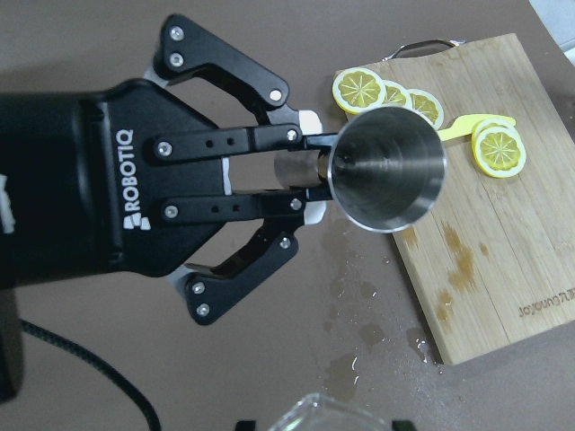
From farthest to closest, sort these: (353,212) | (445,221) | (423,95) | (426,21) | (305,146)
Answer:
(426,21) > (423,95) > (445,221) > (305,146) > (353,212)

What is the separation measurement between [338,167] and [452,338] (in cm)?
26.2

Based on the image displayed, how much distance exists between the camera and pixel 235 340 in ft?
1.27

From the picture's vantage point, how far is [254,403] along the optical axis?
374 millimetres

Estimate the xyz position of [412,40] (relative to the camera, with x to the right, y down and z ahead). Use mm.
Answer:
(153, -213, 510)

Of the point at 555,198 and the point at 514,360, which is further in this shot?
the point at 555,198

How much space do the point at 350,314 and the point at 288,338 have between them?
0.213 ft

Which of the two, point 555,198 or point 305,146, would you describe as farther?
point 555,198

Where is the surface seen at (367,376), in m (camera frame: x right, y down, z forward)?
(0.074, 0.153, 0.390)

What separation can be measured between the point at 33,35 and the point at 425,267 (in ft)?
1.61

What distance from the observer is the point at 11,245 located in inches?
5.54

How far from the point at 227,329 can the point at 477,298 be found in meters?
0.24

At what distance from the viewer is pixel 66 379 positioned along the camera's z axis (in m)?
0.36

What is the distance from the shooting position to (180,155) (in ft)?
0.55

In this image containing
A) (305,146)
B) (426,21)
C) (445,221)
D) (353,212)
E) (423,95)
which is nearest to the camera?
(353,212)

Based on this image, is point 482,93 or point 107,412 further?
point 482,93

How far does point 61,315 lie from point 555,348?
1.570 ft

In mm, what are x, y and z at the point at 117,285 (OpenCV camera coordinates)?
(-162, 68, 392)

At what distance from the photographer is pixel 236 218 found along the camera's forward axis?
180 millimetres

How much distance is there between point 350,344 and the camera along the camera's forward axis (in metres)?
0.40

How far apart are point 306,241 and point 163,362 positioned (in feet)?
0.58

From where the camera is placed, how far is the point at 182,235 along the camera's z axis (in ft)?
0.57

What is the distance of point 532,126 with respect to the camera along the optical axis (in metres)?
0.47
